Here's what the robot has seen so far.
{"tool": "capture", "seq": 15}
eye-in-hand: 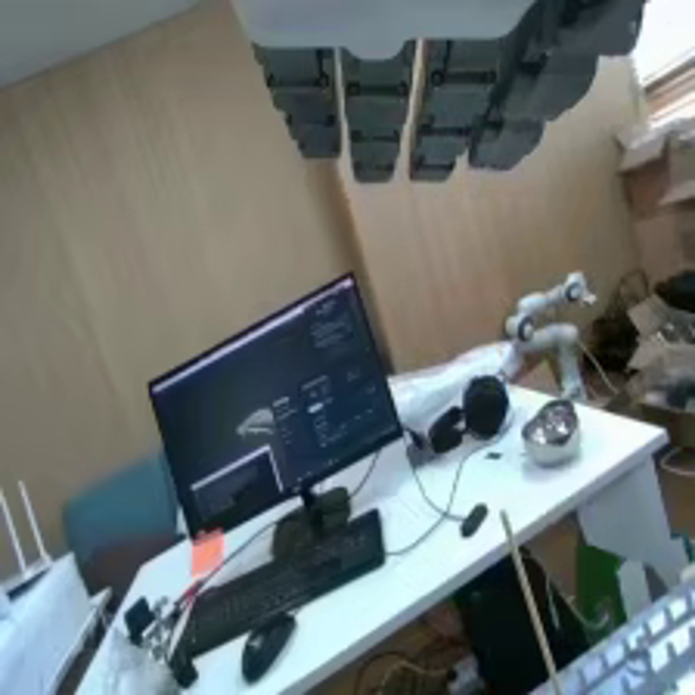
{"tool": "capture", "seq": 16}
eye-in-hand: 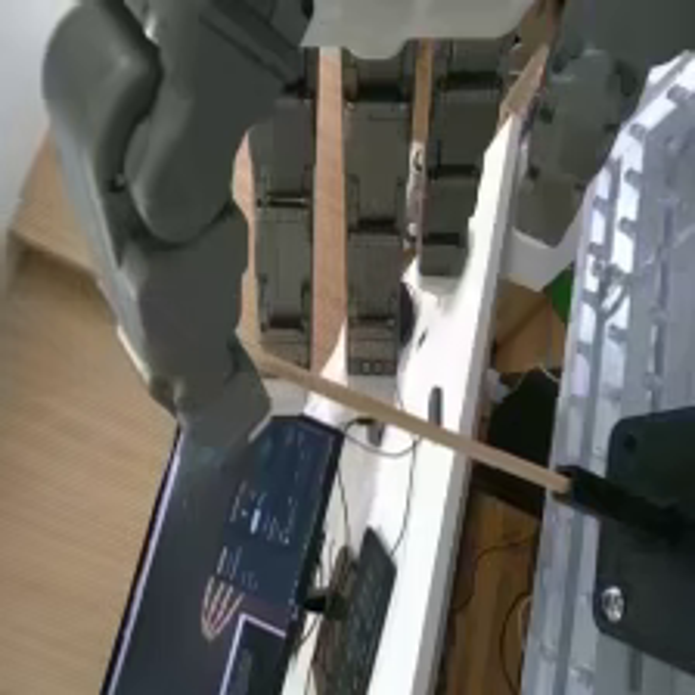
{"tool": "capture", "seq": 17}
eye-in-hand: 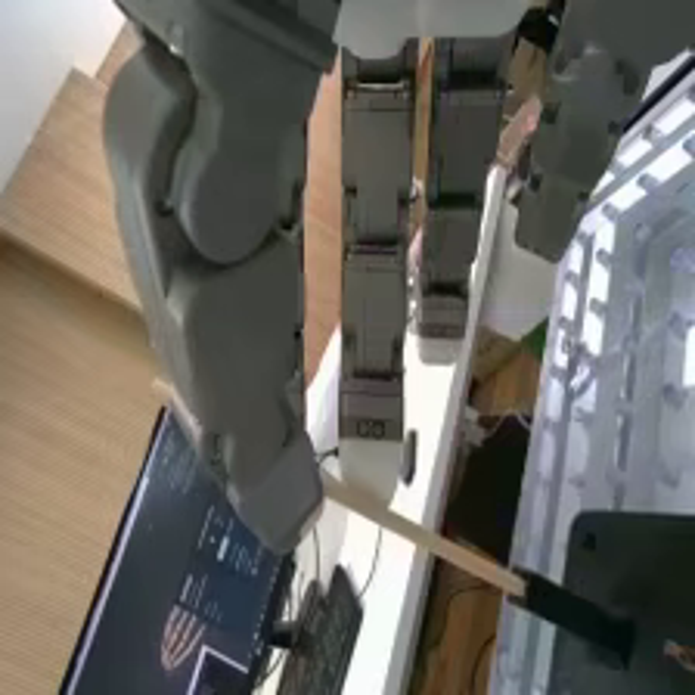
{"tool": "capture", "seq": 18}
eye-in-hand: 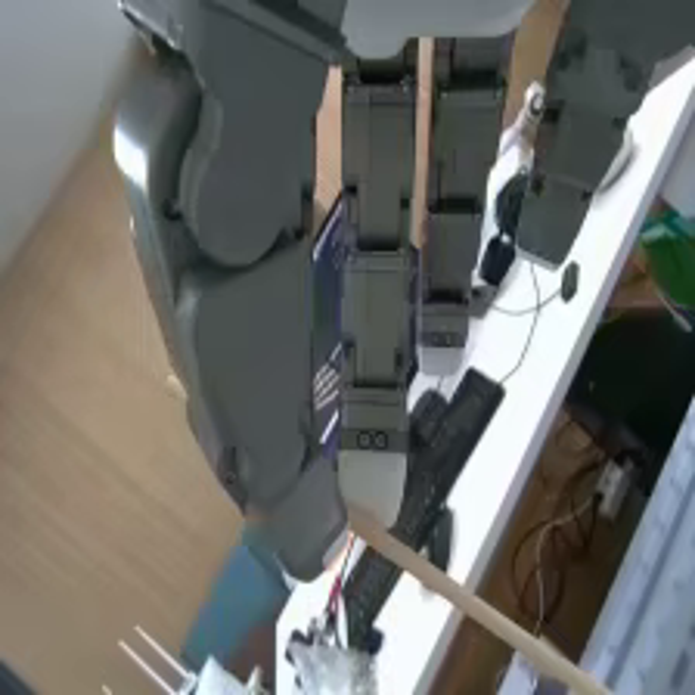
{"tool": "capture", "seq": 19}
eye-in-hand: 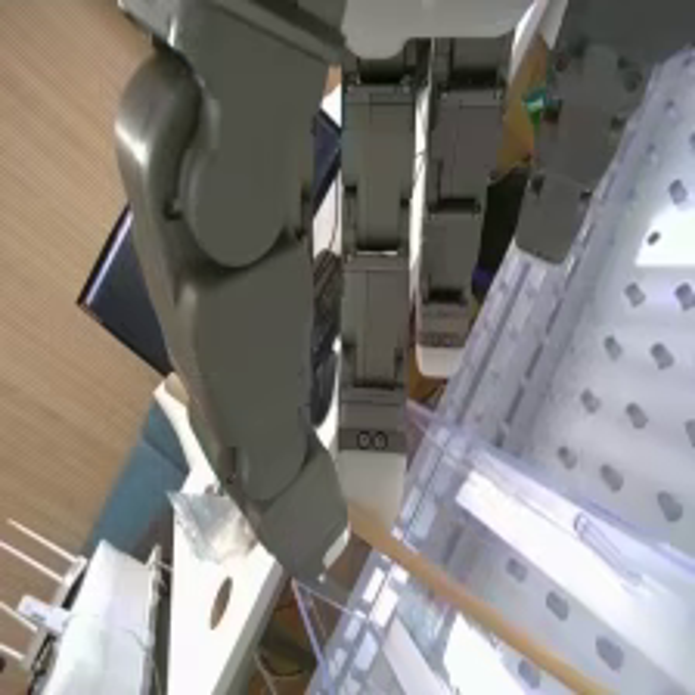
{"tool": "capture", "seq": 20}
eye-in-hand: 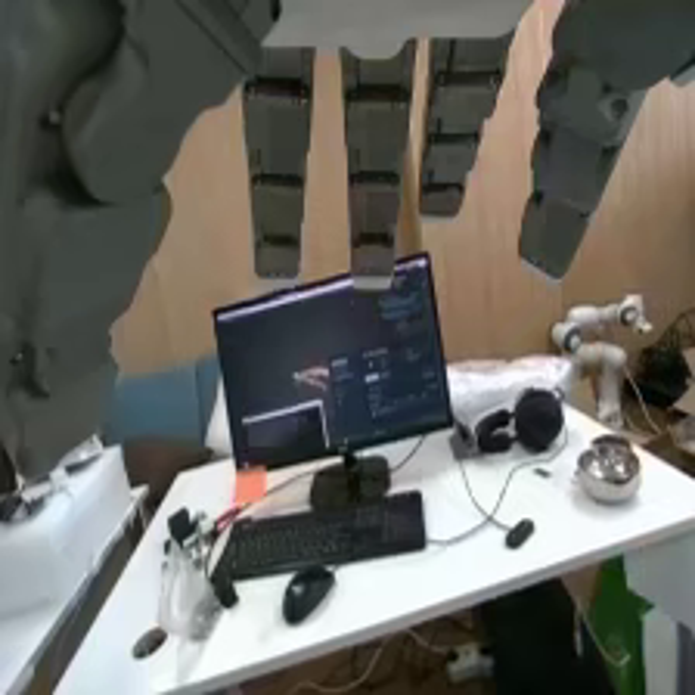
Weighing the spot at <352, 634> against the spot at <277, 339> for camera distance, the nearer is the spot at <352, 634>.
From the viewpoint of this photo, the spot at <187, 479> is 1.34 m away.
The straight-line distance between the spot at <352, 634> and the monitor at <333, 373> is 0.46 m.
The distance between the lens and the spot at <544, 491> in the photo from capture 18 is 1.64 m.
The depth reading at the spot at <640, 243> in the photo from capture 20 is 2.71 m.
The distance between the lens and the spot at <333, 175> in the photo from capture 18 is 2.48 m.
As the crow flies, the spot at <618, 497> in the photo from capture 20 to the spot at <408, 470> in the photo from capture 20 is 0.46 m.
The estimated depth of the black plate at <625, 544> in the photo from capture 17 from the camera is 0.17 m.
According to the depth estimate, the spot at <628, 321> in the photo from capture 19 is 0.22 m from the camera.
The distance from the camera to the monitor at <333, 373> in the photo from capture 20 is 1.03 m.
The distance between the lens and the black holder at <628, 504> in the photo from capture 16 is 0.16 m.
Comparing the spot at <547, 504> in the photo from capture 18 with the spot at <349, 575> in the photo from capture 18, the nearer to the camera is the spot at <349, 575> in the photo from capture 18.
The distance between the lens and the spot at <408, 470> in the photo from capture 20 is 1.07 m.
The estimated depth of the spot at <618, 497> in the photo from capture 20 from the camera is 0.79 m.
